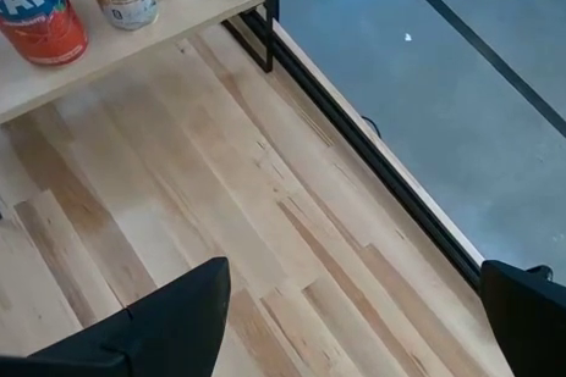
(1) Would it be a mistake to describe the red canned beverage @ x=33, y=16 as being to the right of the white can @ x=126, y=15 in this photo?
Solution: yes
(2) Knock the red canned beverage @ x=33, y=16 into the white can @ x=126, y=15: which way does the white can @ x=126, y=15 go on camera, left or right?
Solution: right
